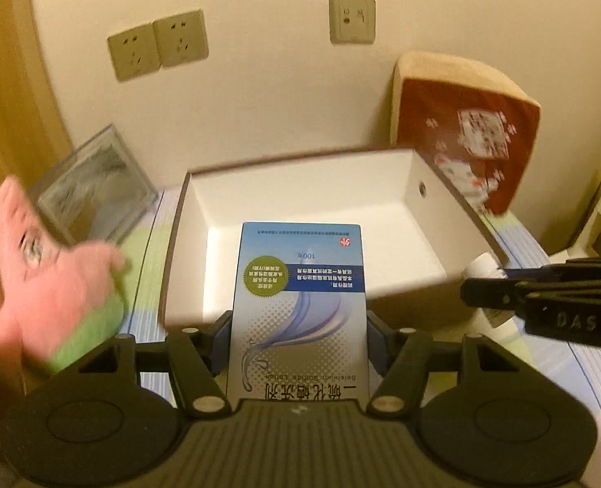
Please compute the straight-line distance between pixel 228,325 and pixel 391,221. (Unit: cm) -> About 39.9cm
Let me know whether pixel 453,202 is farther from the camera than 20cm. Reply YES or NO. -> YES
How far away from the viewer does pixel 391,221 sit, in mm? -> About 477mm
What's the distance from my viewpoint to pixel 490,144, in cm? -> About 38.9cm
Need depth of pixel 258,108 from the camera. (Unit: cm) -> About 51.7cm
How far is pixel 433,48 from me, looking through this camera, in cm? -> About 48.1cm
